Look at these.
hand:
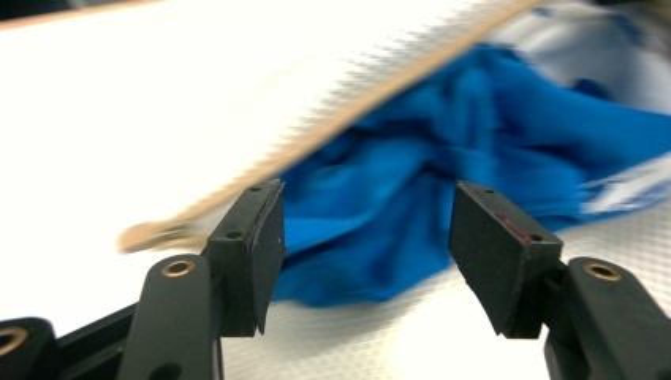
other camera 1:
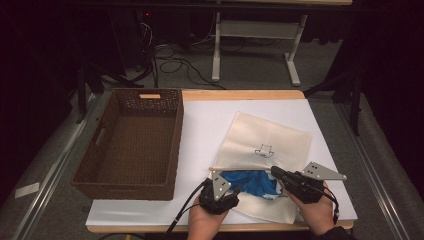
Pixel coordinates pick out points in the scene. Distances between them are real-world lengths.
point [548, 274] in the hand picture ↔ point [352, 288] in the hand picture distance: 8.3 cm
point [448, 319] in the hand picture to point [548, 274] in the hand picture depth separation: 7.2 cm
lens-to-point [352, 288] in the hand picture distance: 14.2 cm
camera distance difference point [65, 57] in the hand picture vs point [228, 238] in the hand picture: 22.1 cm
